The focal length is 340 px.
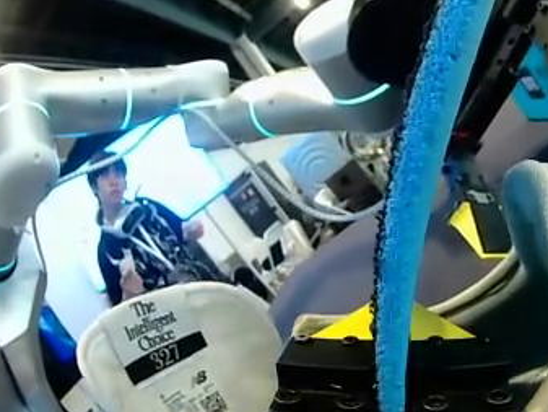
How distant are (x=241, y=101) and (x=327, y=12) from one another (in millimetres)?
250

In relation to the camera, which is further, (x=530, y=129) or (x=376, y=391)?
(x=530, y=129)

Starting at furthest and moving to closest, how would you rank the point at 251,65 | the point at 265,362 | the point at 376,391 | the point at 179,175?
1. the point at 251,65
2. the point at 179,175
3. the point at 265,362
4. the point at 376,391

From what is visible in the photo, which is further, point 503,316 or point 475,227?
point 475,227

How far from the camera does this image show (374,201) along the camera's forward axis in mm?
2630

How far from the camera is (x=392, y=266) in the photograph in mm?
60

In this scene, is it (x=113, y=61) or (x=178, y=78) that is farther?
(x=113, y=61)

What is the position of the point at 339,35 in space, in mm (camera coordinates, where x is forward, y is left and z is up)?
(303, -55, 167)

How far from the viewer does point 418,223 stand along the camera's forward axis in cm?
5.6

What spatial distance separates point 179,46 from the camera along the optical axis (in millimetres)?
5568

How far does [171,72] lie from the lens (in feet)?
1.90

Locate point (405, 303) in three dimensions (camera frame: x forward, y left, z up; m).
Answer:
(0.062, -0.025, -0.020)

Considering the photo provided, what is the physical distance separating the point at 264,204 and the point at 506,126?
178.33 inches

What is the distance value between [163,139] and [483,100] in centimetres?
211.2

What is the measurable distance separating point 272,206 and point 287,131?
450.2cm

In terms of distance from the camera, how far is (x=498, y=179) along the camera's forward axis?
382 millimetres

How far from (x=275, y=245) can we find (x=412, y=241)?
3720 millimetres

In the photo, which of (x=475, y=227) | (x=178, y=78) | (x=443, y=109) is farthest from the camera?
(x=178, y=78)

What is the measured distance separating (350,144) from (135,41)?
3.99m

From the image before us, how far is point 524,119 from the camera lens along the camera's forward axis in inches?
19.17

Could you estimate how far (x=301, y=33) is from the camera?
0.33 m

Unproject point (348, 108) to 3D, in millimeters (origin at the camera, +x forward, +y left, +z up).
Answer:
(383, -85, 114)

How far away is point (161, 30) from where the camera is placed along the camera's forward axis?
16.195 ft
